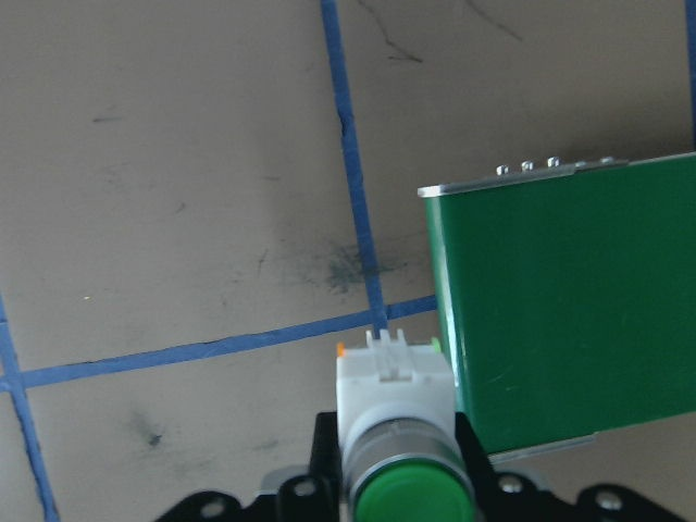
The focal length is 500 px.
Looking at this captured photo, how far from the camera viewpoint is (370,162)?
0.329 m

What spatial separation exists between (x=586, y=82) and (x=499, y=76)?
6.0 centimetres

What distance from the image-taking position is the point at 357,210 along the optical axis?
0.333 m

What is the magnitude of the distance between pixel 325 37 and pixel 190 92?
0.300ft

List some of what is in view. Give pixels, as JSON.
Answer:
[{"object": "button", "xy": [394, 418]}]

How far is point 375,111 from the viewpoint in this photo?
0.326 m

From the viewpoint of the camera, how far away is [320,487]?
4.51 inches

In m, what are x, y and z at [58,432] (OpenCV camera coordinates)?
(-0.197, 0.116, 0.333)

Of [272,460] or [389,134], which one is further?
[272,460]

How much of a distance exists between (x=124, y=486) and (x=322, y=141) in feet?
0.883

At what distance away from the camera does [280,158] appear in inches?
12.75

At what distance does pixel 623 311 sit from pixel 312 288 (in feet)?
0.616

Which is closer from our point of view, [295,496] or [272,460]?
[295,496]

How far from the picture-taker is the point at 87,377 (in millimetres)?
331

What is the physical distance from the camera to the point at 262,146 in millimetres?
322

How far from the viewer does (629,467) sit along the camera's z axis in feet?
1.240

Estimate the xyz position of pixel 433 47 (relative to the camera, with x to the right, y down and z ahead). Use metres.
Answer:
(0.051, -0.136, 0.323)
